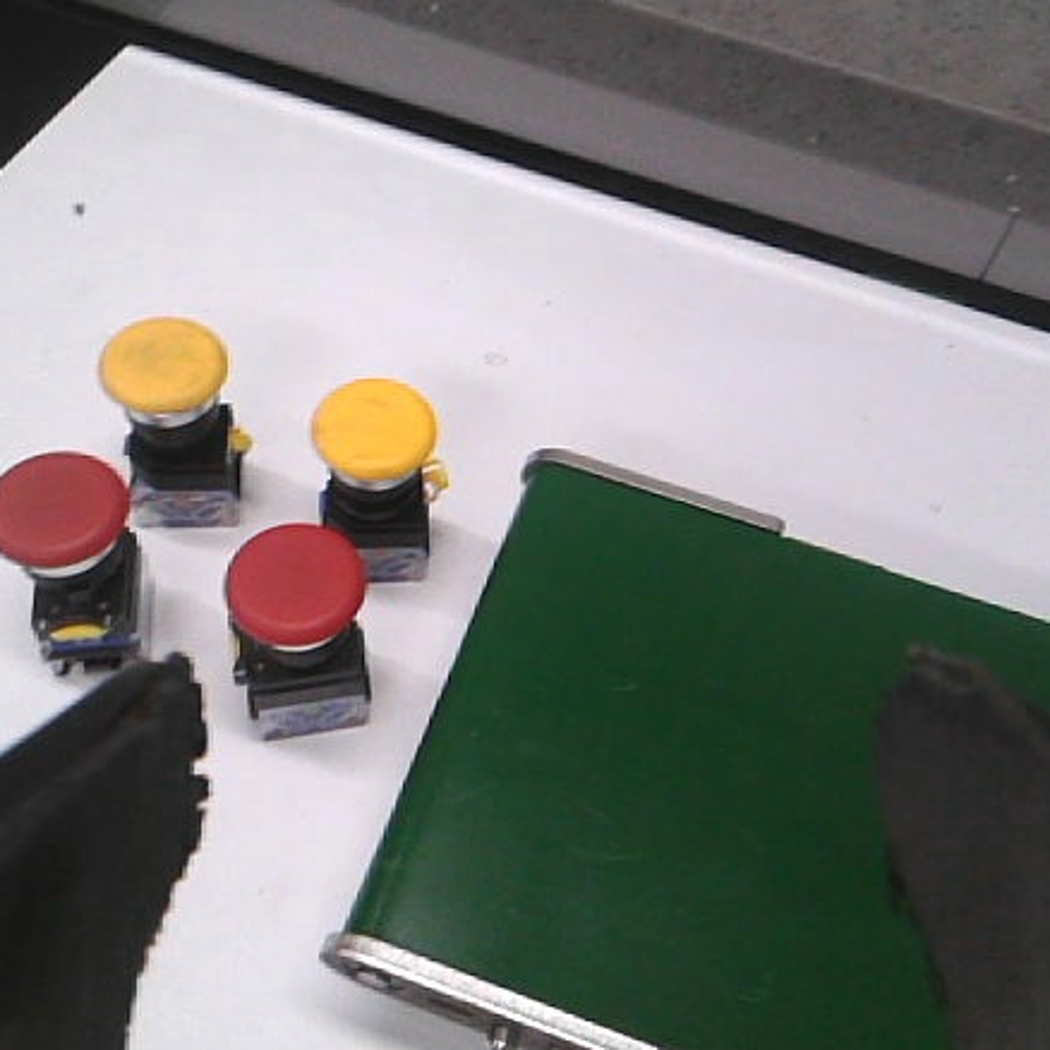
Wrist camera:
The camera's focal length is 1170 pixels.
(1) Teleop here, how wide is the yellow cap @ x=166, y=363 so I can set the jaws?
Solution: ~1.4 inches.
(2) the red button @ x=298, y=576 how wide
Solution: ~1.5 inches.
